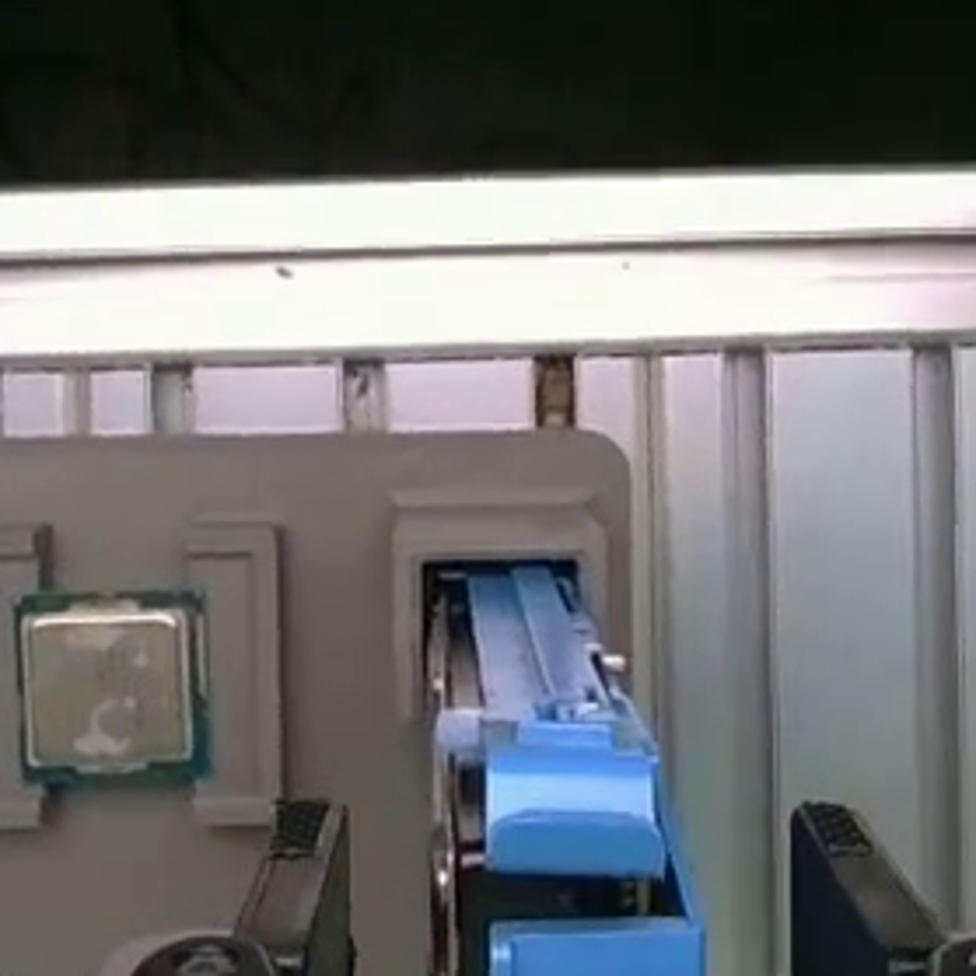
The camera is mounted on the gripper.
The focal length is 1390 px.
Tell me the width of the processor chip near x=110, y=666 in the real world.
About 0.034 metres.
Estimate depth: the processor chip near x=110, y=666.
About 0.267 metres.
